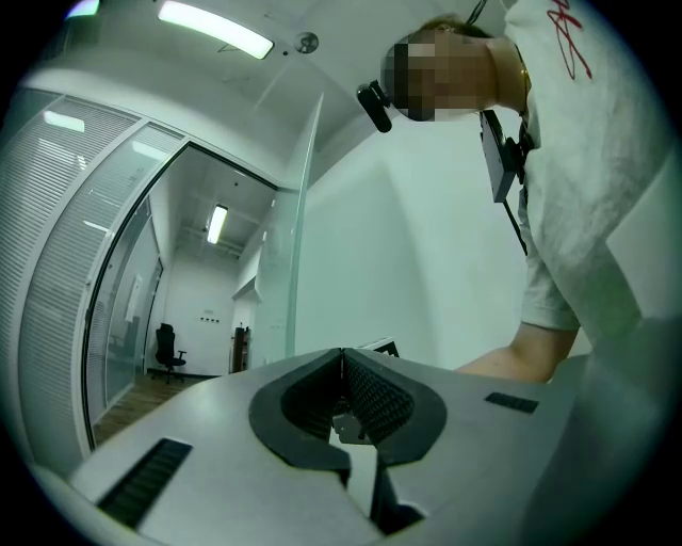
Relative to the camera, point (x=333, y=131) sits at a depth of 1.937 m.
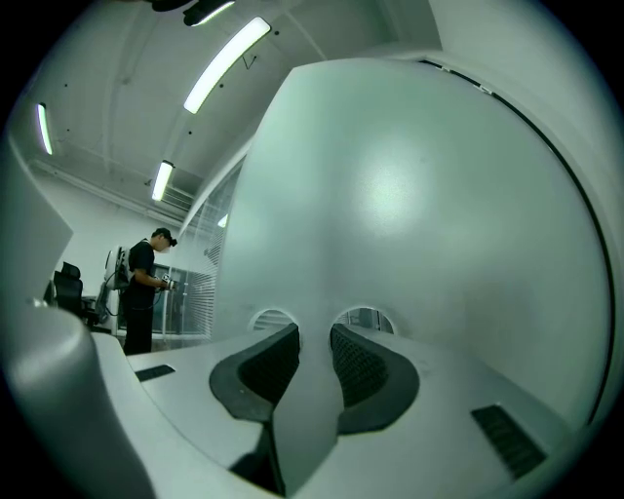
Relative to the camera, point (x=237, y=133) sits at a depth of 1.967 m.
